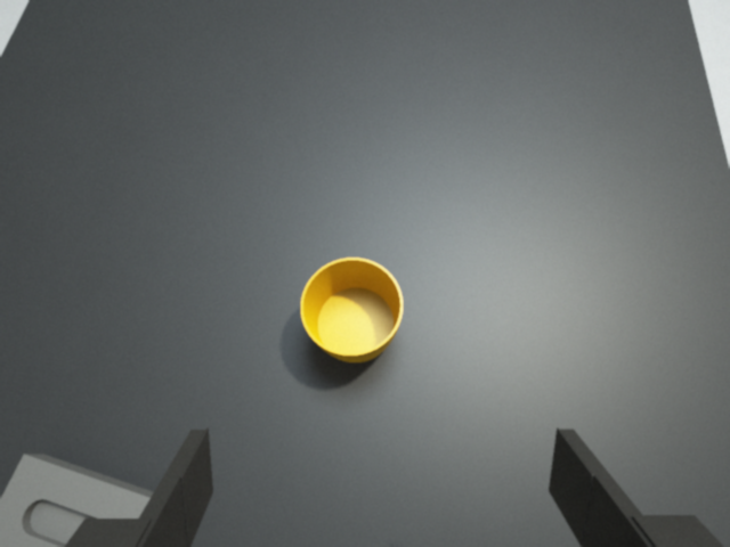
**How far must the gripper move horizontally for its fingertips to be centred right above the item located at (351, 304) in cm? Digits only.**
7.9

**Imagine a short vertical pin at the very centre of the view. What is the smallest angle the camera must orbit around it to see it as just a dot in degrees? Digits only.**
22

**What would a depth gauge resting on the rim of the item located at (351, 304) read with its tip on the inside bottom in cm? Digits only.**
3.6

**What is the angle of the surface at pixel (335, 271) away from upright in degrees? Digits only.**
4

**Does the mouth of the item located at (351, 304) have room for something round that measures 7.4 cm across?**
No

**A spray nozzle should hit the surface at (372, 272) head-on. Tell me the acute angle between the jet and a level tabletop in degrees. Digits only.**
4

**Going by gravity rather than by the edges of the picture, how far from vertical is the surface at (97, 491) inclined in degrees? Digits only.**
90

